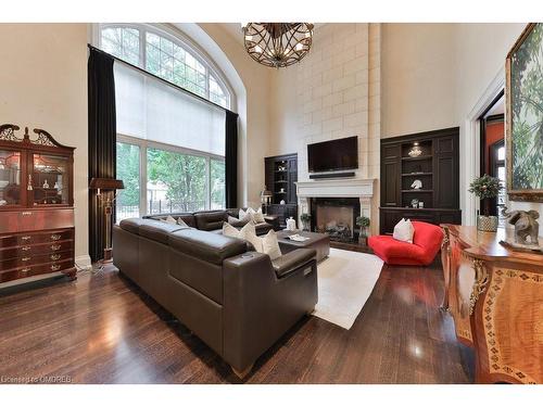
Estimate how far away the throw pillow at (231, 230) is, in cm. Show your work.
Opposite edges: (222, 227), (239, 232)
Real size ≈ 18.5 cm
Size in the image = √((239 - 222)² + (232 - 227)²) = 18 px
Focal length ≈ 220 px
Distance = focal length × real size / size in the image = 220 × 18.5 / 18 = 226.1 cm
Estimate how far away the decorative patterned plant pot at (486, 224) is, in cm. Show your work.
Opposite edges: (476, 222), (498, 222)
Real size ≈ 17.2 cm
Size in the image = 498 - 476 = 22 px
Distance = focal length × real size / size in the image = 220 × 17.2 / 22 = 172.0 cm
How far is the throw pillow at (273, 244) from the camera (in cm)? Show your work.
Opposite edges: (270, 229), (277, 258)
Real size ≈ 27.0 cm
Size in the image = √((277 - 270)² + (258 - 229)²) = 30 px
Distance = focal length × real size / size in the image = 220 × 27.0 / 30 = 198.0 cm
